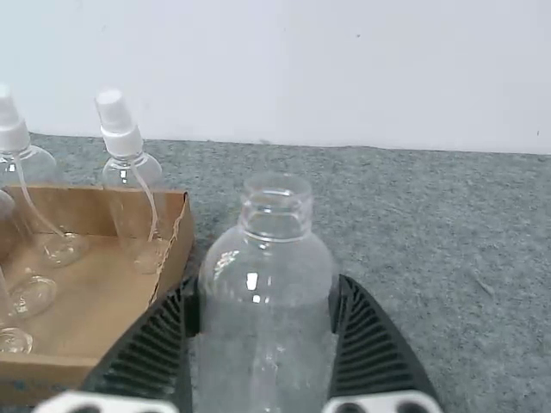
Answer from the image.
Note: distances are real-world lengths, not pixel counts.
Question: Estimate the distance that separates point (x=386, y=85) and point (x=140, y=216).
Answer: 0.298 m

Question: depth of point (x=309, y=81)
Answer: 0.435 m

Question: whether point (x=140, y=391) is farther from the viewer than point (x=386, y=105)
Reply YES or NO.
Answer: NO

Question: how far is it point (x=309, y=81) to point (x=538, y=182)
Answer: 0.272 m

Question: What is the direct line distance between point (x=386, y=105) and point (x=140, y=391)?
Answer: 0.424 m

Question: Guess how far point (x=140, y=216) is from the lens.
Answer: 0.294 m

